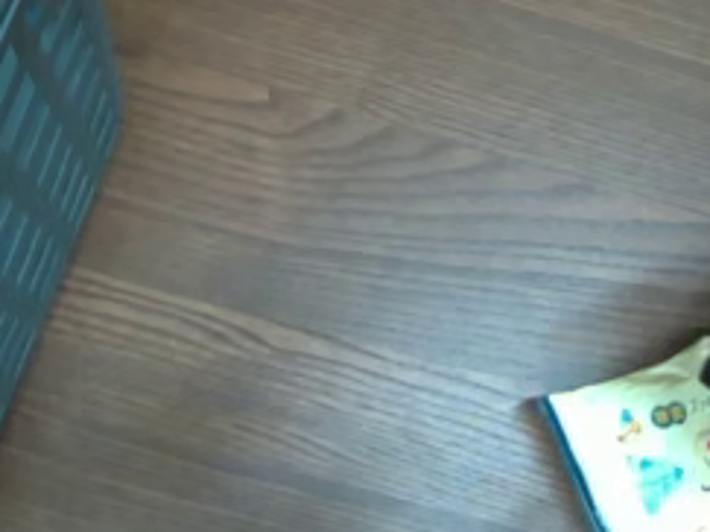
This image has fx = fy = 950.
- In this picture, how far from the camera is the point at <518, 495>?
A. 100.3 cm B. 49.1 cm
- B
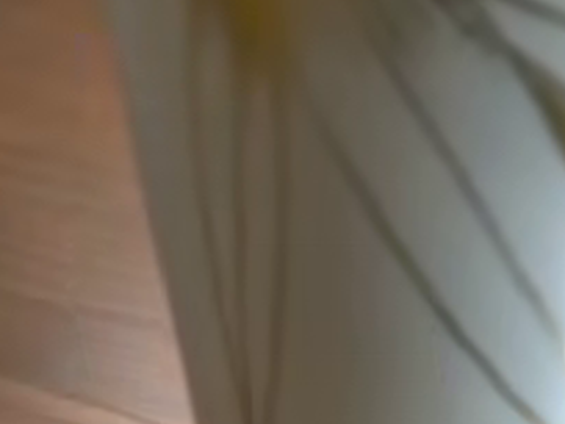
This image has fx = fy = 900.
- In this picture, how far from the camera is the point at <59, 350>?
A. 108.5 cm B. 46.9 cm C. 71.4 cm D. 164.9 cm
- B
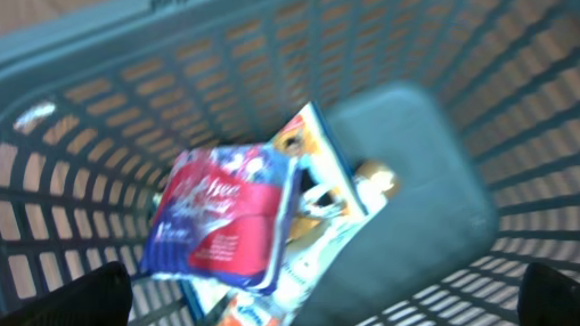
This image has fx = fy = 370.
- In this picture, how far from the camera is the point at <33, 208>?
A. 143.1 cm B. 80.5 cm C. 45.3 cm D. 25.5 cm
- D
